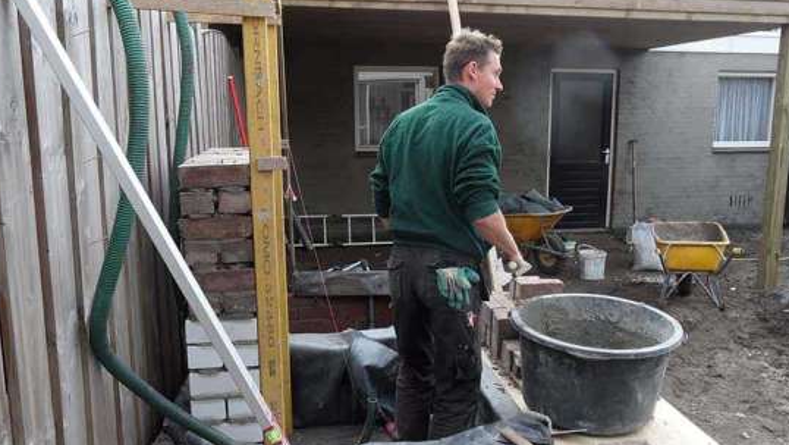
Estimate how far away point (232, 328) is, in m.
2.54
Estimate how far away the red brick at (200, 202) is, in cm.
243.8
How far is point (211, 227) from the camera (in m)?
2.47
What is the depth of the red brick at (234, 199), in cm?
245.5
